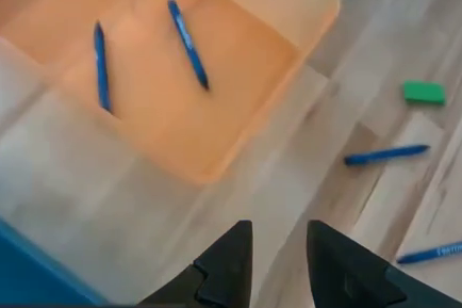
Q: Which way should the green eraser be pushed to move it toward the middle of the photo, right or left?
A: left
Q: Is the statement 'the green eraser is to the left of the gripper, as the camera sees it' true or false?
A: false
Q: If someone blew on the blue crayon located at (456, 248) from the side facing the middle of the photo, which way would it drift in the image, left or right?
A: right
